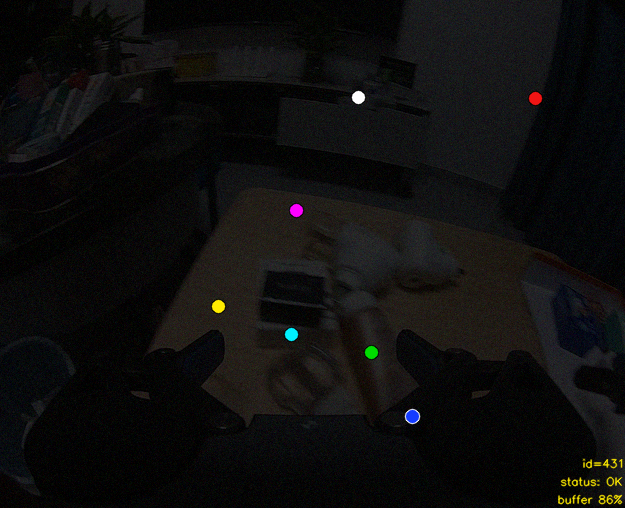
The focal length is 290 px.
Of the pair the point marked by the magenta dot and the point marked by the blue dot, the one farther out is the point marked by the magenta dot.
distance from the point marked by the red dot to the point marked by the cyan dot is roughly 1.91m
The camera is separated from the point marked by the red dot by 1.11m.
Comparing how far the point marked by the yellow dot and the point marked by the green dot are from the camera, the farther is the point marked by the yellow dot.
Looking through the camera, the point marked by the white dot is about 1.03m away.
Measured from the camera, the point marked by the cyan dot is 0.21m away.
